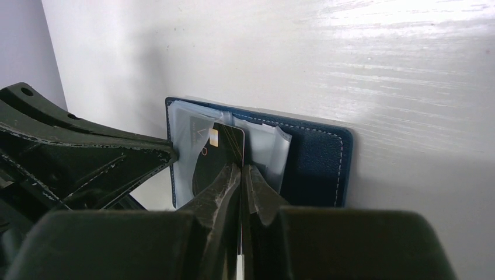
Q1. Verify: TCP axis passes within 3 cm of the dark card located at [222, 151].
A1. yes

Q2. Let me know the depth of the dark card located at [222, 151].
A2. 16.3 cm

